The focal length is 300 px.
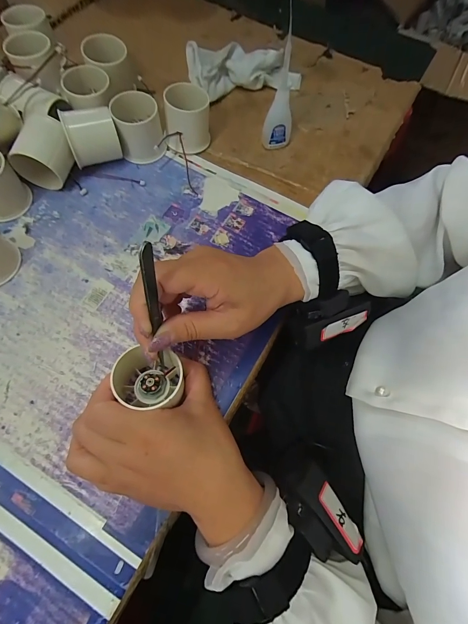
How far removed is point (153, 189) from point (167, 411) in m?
0.254

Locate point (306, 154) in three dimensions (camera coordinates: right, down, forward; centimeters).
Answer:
(9.2, -19.9, 38.4)

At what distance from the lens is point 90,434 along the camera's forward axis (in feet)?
0.682

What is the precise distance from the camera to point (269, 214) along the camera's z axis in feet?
1.128

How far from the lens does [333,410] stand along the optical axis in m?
0.295

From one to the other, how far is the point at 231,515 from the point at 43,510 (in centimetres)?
14.4

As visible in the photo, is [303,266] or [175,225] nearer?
[303,266]

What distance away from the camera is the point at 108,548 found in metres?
0.223

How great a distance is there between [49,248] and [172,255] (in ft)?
0.414

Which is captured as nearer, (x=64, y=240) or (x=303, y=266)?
(x=303, y=266)

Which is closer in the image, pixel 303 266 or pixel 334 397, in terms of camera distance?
pixel 303 266

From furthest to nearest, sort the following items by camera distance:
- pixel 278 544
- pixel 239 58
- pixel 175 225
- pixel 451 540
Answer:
1. pixel 239 58
2. pixel 175 225
3. pixel 278 544
4. pixel 451 540

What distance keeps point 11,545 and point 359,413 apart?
27.5 centimetres

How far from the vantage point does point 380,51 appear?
46.1 centimetres

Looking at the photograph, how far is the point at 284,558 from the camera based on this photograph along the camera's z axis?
199mm

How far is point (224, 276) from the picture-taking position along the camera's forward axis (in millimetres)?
198

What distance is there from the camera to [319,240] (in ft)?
0.847

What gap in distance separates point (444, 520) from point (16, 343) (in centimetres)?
34.3

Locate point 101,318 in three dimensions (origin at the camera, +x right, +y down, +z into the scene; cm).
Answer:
(-12.6, 0.6, 29.0)

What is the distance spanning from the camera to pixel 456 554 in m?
0.156

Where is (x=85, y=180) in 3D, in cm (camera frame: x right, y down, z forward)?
(-16.9, -15.0, 34.7)

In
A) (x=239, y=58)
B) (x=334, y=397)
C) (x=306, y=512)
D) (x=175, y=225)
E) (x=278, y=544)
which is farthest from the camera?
(x=239, y=58)

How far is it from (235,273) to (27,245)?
24.3 cm
